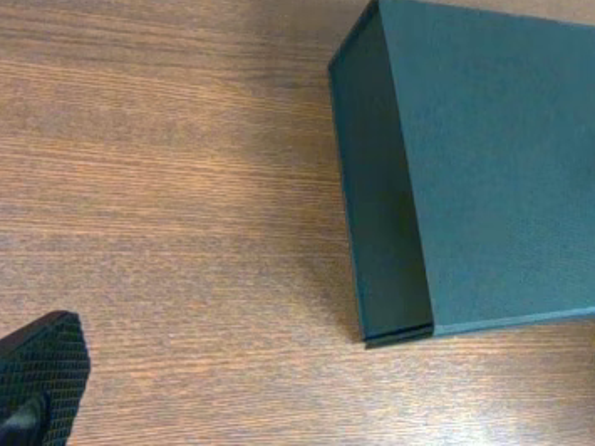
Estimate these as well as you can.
> How far to go forward till I'm level with the box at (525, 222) (mm)?
Approximately 164 millimeters.
> How far to the side of the end effector does the box lie (mm)?
Right 92 millimeters.
